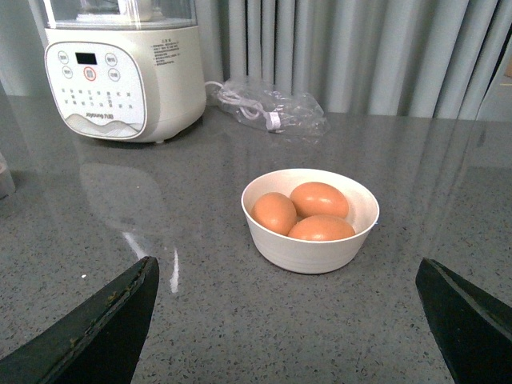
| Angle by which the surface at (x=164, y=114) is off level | 87° |
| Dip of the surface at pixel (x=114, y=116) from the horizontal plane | 90° |
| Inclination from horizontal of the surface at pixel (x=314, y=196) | 30° |
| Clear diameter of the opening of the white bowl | 4 inches |
